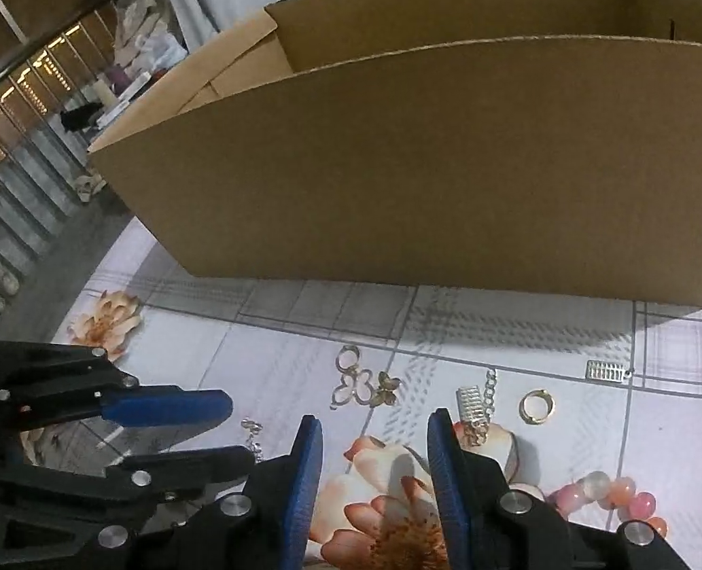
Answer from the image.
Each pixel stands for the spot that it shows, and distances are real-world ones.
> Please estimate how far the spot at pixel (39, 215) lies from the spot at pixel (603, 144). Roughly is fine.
2.70 meters
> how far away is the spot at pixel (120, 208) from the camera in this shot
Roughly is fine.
1.72 meters
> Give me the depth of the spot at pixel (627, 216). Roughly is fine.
0.11 meters
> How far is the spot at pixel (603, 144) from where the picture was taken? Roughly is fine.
0.10 meters
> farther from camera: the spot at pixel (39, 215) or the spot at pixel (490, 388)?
the spot at pixel (39, 215)
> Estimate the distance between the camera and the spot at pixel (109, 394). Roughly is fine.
0.16 meters
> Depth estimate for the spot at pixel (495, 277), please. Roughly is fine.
0.17 meters
